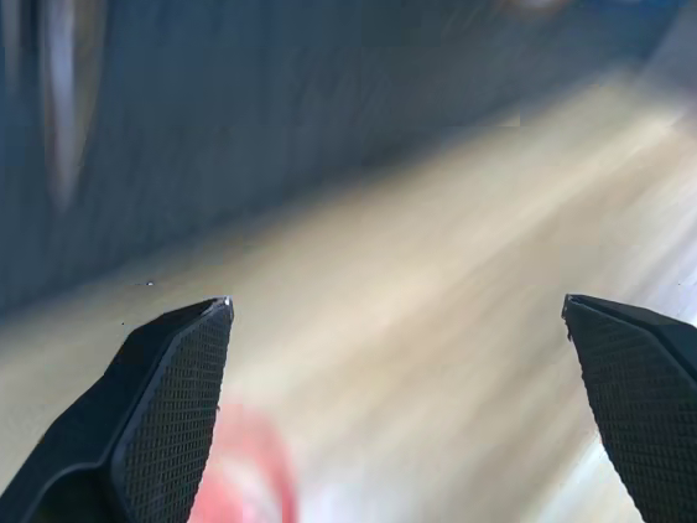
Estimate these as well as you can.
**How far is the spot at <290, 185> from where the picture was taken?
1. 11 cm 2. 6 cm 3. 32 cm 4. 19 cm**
3

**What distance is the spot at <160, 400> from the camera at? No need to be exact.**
7 cm

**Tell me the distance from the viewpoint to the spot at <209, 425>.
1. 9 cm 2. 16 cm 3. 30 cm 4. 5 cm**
1

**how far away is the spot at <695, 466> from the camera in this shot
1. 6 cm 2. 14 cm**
1

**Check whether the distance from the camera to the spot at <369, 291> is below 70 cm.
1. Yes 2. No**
1

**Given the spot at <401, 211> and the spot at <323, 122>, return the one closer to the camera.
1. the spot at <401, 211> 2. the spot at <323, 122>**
2

